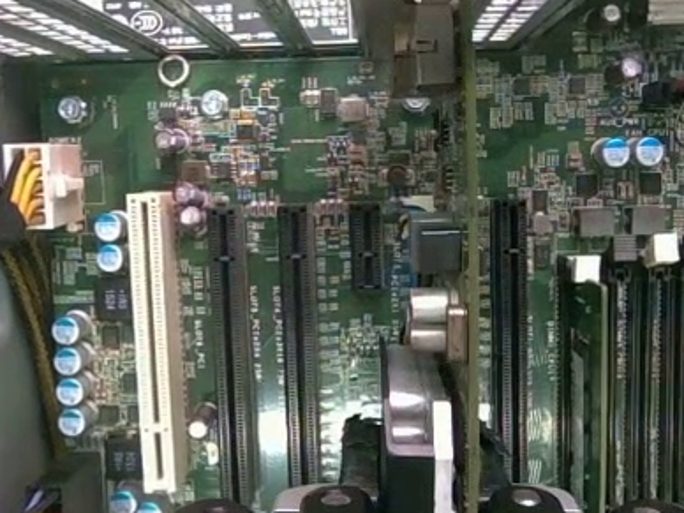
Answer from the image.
- Compute the norm of the vector from the motherboard @ (291, 145) to the spot at pixel (628, 150). Roughly is fine. Spell it out.
- ten centimetres
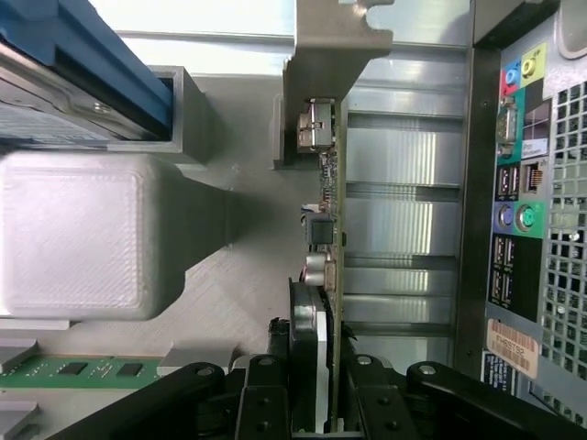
- Compute the norm of the vector from the gpu @ (328, 210) to the spot at pixel (200, 409). Roughly is fine. Spell it out.
- eight centimetres
